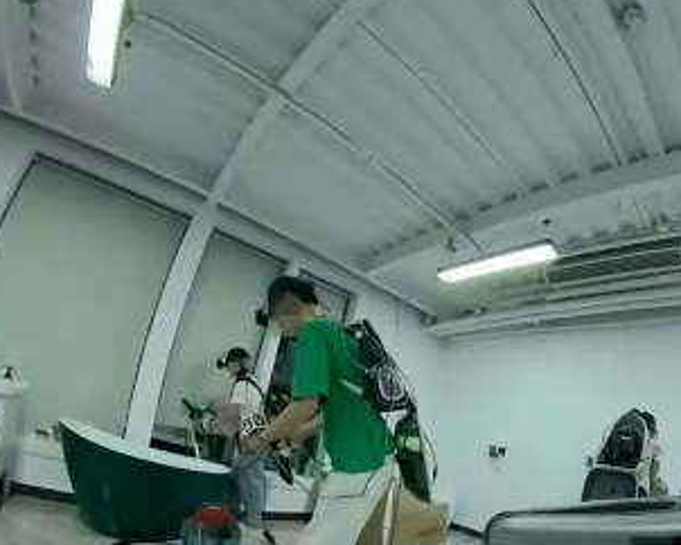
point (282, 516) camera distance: 111.8 in
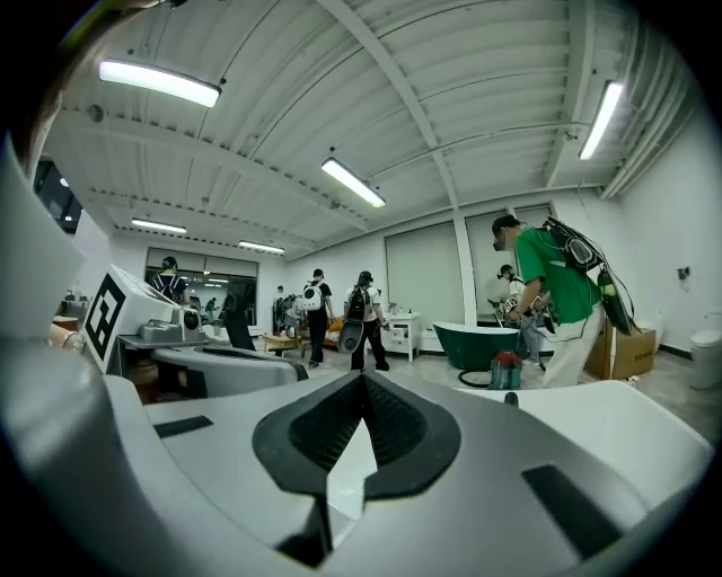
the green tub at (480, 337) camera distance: 79.8 in
